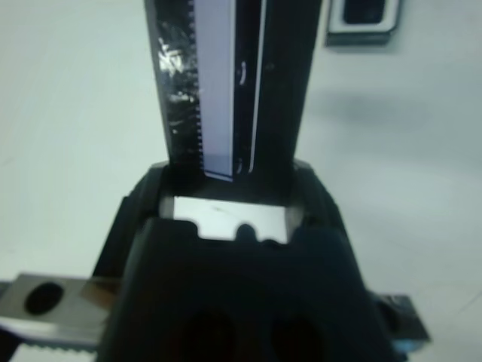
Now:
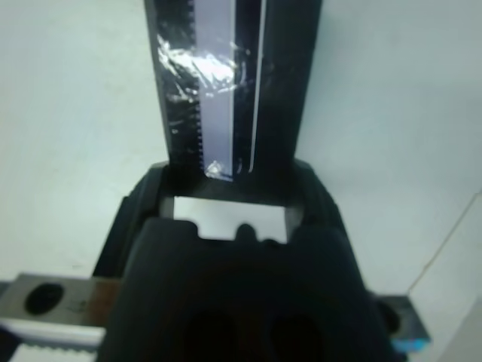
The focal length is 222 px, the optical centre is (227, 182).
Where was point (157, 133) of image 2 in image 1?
hidden
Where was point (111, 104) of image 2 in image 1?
hidden
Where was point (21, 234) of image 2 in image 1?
hidden
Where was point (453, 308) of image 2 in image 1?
out of view
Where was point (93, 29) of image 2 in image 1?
hidden
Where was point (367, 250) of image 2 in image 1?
[478, 197]
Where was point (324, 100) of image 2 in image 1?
[420, 66]
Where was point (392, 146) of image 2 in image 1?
out of view
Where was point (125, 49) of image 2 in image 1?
hidden
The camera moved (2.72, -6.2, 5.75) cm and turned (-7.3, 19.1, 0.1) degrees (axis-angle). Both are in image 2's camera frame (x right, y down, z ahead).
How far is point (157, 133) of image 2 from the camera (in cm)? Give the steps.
In image 1: hidden, so can't triangulate
Depth ≈ 14.3 cm
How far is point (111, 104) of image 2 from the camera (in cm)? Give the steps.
In image 1: hidden, so can't triangulate
Depth ≈ 13.9 cm
